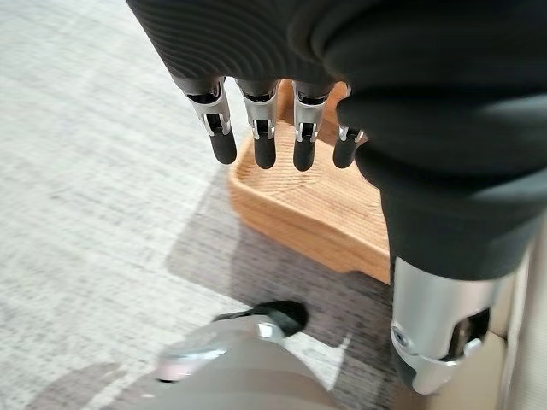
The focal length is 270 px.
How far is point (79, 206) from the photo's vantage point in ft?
1.706

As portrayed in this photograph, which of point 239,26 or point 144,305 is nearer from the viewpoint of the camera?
point 239,26

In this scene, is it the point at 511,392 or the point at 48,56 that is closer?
the point at 511,392

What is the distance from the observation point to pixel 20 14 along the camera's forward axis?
625 millimetres

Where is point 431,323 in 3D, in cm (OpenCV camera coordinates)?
(4.2, 2.9, 7.4)

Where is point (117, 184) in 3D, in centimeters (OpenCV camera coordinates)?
(-33.3, -7.5, 54.5)

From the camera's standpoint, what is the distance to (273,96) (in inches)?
5.51

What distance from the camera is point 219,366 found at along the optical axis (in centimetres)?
18.5

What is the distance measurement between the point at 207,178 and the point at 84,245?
0.865 ft

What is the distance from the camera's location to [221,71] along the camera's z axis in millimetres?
87

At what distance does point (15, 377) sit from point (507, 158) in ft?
2.169

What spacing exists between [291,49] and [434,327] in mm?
85

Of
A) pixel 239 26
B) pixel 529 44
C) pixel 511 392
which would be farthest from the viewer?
pixel 511 392

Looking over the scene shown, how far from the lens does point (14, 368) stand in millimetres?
427

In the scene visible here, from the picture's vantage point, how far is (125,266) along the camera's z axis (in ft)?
1.645

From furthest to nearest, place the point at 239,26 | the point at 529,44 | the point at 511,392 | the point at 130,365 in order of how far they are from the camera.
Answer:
the point at 130,365
the point at 511,392
the point at 239,26
the point at 529,44

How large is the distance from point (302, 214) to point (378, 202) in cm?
21.3

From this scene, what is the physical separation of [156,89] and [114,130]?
141 millimetres

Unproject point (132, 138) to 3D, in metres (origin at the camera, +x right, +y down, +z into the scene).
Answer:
(-0.323, -0.178, 0.580)

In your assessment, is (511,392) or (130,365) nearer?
(511,392)

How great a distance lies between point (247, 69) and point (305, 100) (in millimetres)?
61

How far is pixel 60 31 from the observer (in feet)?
2.066

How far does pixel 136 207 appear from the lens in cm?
53.6
